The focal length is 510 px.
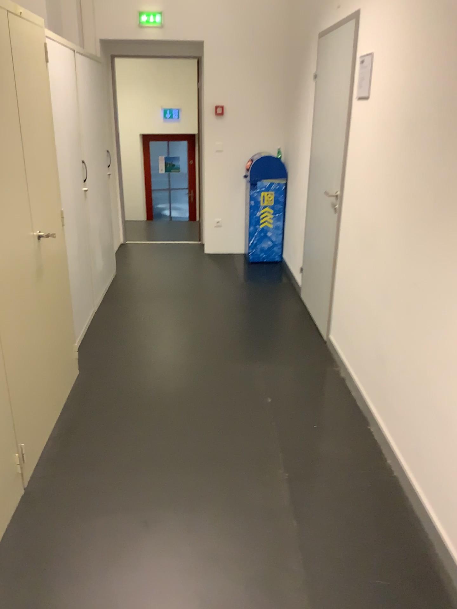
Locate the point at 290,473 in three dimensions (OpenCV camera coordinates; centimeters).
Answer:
(28, 78, 225)

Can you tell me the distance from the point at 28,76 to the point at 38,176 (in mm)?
418

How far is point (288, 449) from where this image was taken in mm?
2414

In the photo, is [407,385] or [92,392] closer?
[407,385]

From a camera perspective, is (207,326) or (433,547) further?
(207,326)

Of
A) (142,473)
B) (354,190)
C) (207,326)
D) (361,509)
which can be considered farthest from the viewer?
(207,326)

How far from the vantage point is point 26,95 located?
7.07 feet

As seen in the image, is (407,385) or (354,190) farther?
(354,190)

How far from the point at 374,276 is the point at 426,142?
797 mm

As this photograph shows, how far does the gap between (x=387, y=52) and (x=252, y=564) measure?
7.43ft

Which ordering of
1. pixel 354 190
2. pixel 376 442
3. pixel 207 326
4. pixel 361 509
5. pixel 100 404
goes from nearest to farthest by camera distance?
pixel 361 509
pixel 376 442
pixel 100 404
pixel 354 190
pixel 207 326

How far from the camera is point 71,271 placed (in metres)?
2.88

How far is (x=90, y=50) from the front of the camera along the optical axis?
13.3 ft

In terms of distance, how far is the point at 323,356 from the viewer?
331 centimetres

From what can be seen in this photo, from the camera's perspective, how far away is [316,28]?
403cm

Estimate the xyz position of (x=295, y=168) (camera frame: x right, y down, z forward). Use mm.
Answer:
(638, -1216, 4809)

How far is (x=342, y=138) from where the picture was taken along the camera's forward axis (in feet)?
10.2

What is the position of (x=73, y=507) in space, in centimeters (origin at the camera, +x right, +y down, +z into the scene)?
(-61, 83, 203)

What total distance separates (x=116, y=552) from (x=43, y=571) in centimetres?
25

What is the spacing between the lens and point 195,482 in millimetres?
2184

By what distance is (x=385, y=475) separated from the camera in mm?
2242

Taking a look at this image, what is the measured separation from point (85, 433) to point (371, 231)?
5.79ft

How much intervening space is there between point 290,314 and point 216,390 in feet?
4.21
